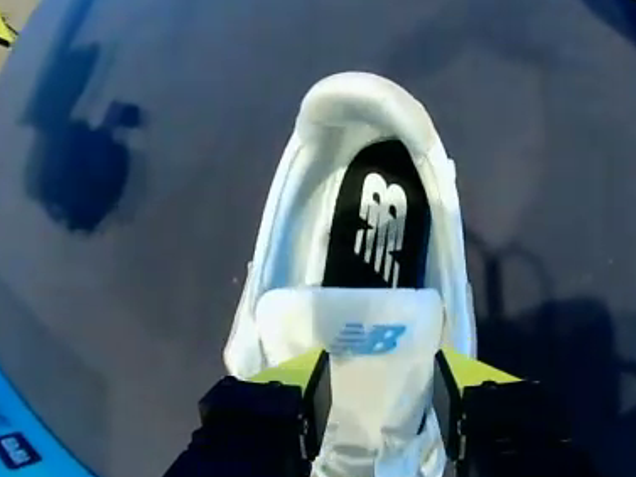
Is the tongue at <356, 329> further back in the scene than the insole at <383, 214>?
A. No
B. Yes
A. No
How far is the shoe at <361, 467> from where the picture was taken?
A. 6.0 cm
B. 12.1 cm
B. 12.1 cm
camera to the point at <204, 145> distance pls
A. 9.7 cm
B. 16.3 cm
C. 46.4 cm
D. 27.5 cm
D. 27.5 cm
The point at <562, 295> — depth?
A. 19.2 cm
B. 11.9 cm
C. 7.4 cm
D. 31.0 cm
A. 19.2 cm
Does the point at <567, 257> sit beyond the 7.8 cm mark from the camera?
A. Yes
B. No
A. Yes
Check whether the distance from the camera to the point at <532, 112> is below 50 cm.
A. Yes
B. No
A. Yes
